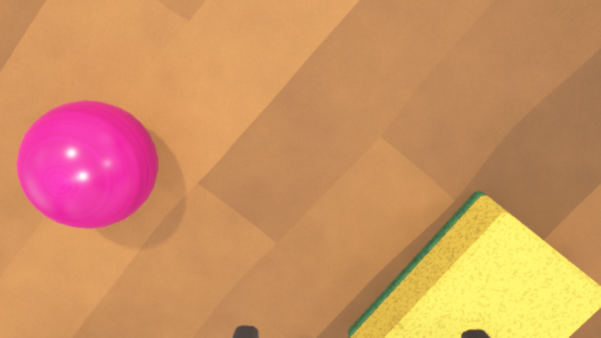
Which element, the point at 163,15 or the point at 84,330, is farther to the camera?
the point at 84,330

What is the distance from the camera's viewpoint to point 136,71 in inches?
7.61

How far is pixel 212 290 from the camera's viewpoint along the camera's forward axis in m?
0.22

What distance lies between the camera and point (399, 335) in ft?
0.63

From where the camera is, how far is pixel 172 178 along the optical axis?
0.21 meters

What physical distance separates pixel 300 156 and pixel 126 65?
0.08m

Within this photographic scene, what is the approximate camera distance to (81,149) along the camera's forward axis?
0.508ft

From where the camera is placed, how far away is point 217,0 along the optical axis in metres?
0.19

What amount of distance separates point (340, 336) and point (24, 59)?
19.2 cm

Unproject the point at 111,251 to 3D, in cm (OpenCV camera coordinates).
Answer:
(-9.0, 3.9, 21.5)

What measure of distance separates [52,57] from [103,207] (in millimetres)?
76

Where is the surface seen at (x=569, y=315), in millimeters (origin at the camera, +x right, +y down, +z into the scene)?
(112, 61, 188)

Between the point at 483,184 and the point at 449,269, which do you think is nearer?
the point at 449,269

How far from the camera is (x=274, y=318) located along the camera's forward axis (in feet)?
0.74

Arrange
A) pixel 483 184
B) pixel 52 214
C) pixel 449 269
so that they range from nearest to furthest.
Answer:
pixel 52 214
pixel 449 269
pixel 483 184

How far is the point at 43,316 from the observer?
8.85 inches

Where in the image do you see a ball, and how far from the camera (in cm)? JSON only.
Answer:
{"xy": [87, 164], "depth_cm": 15.5}

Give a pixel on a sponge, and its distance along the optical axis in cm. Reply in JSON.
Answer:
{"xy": [483, 284], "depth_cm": 18.4}

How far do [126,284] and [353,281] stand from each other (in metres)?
0.11
